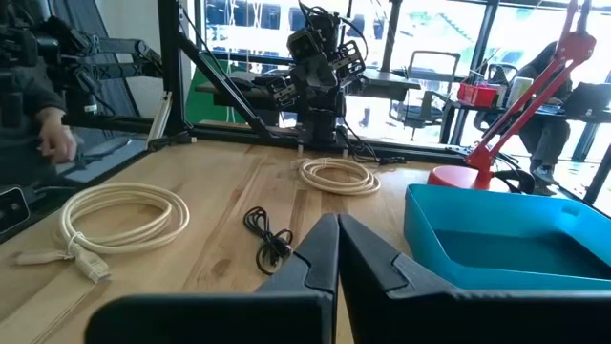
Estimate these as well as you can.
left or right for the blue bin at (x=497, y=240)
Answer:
Right
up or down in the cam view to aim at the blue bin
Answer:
Down
